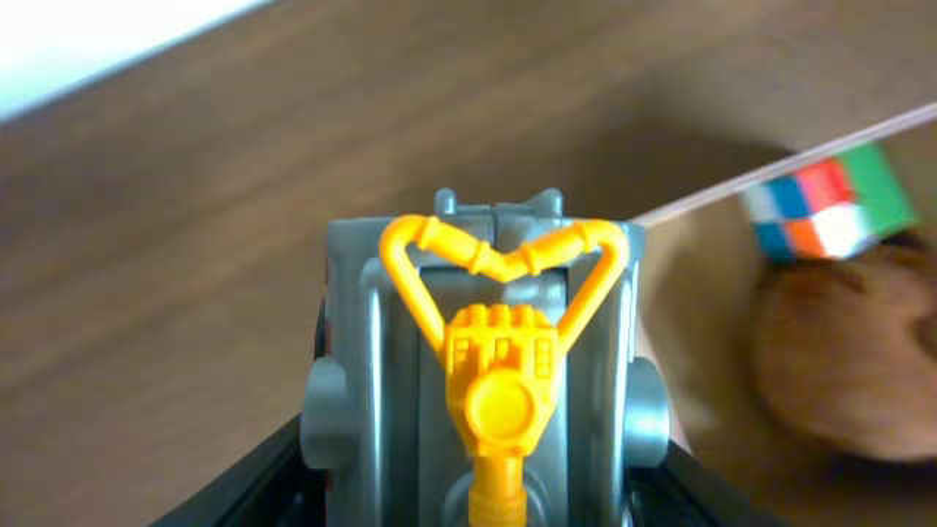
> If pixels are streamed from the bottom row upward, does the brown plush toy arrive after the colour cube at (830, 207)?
no
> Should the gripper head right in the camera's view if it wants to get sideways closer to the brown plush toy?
yes
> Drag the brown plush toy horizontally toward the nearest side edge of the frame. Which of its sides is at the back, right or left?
left
